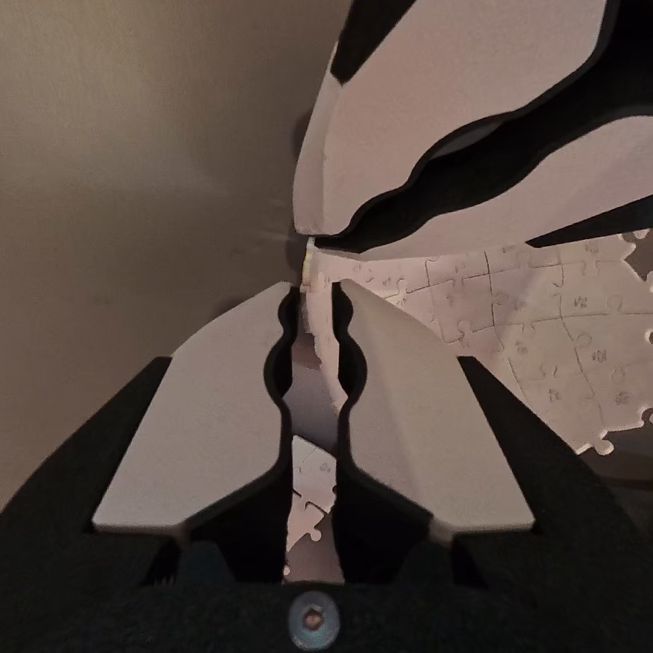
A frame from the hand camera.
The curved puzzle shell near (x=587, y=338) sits 180 mm from the camera.
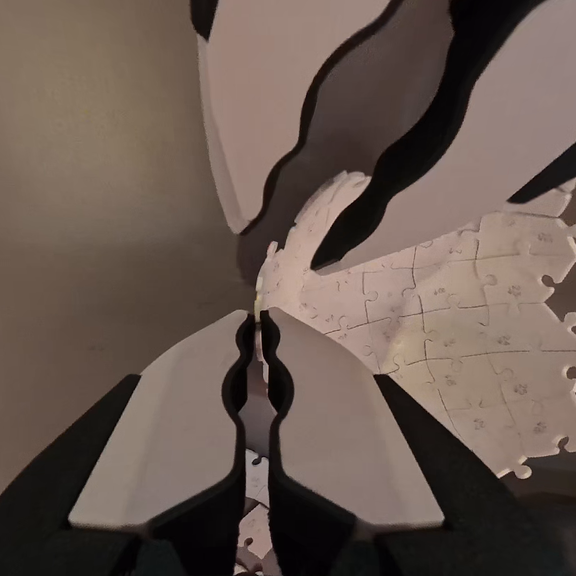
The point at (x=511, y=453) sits 157 mm from the camera.
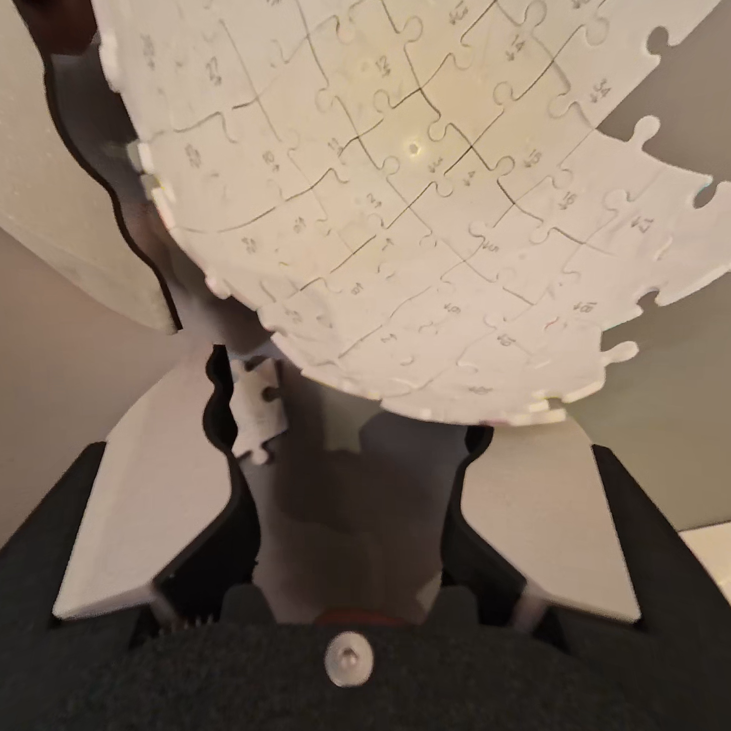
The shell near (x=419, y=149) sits 129 mm from the camera.
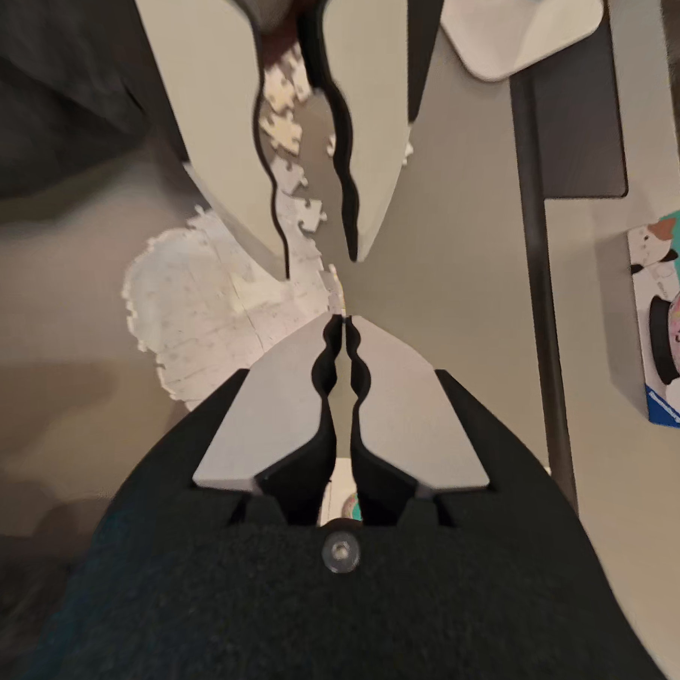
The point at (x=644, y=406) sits 290 mm from the camera.
